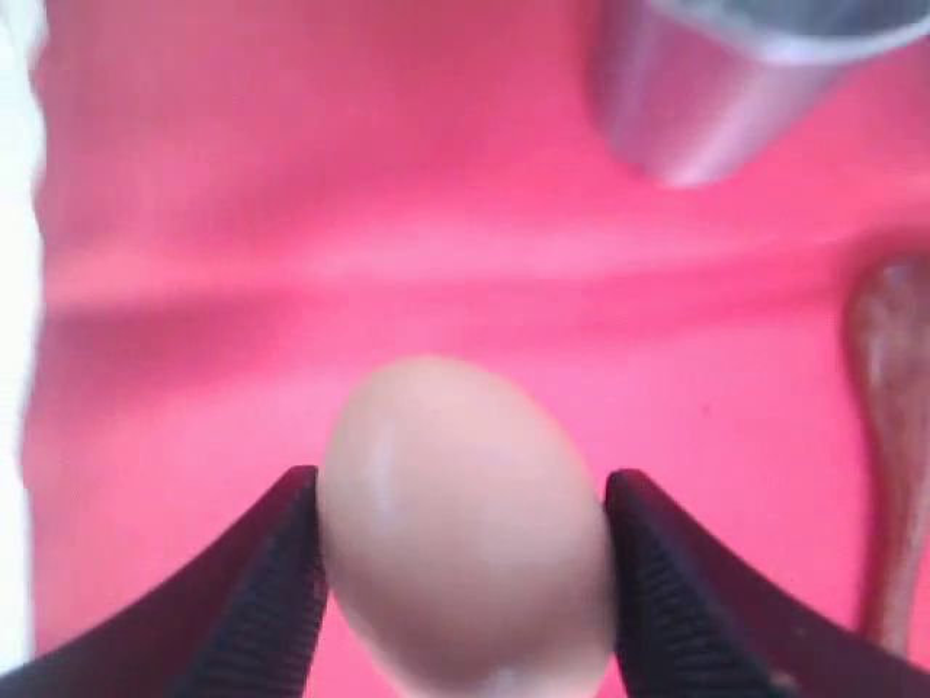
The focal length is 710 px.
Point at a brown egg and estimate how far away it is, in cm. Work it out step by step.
Pixel: (462, 524)
Edge pixels: (321, 527), (606, 527)
Apparent size = 606 - 321 = 285 px
Real size ≈ 4.1 cm
Distance from the camera = focal length × real size / apparent size = 710 × 4.1 / 285 = 10.2 cm
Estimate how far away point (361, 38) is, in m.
0.22
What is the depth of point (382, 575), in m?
0.10
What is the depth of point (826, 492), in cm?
19.1
